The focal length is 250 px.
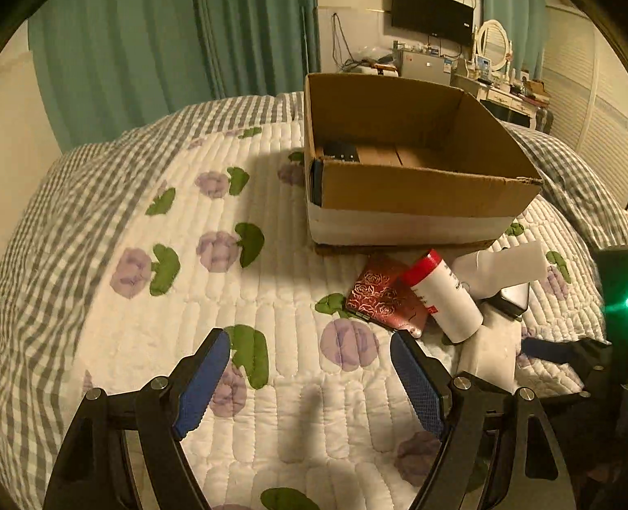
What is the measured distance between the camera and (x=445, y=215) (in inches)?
7.02

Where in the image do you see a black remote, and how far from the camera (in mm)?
(339, 149), 298 mm

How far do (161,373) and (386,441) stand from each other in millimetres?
157

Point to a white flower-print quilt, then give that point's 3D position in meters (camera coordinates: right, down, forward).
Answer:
[221,248], at (-0.084, -0.007, 0.217)

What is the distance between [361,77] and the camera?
0.24 meters

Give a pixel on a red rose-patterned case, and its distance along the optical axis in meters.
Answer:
(380, 296), 0.204 meters

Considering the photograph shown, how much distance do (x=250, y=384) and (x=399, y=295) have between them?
0.457ft

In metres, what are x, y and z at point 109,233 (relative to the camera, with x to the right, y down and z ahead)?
(-0.196, -0.023, 0.183)

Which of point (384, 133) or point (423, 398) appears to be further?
point (384, 133)

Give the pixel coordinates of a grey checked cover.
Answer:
[45, 240]

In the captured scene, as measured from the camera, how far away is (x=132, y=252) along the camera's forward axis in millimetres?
169

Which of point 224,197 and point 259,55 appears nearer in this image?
point 224,197

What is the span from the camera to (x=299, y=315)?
18.8 cm

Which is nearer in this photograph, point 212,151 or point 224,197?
point 224,197

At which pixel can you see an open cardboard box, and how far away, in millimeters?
[421,190], 157 millimeters

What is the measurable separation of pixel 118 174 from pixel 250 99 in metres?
0.31

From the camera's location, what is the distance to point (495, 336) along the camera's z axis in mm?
153

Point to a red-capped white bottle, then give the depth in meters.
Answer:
(445, 301), 0.170 meters

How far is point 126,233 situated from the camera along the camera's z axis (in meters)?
0.18

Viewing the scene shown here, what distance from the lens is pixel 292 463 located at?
115 millimetres

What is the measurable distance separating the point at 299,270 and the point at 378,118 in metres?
0.23

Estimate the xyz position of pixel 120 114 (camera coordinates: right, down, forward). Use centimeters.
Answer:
(-86.9, -65.5, 74.8)

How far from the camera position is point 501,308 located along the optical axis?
0.603 feet
